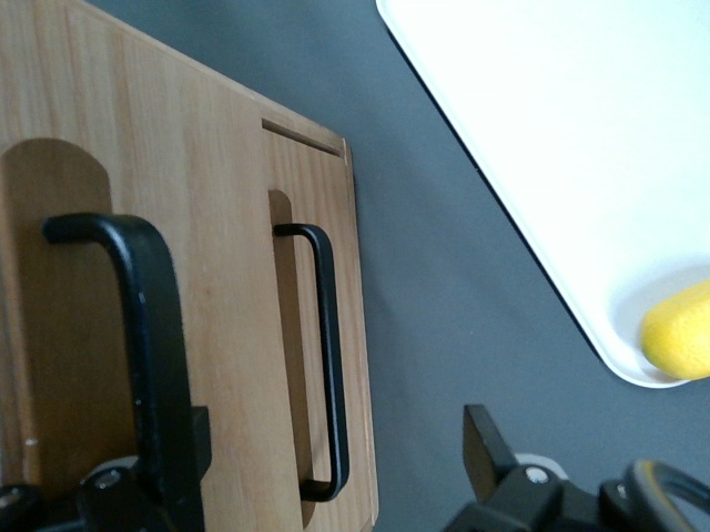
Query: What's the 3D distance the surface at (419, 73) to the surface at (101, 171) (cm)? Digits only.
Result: 27.4
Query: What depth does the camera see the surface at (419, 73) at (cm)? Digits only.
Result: 34.3
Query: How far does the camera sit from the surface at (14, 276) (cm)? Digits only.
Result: 11.4
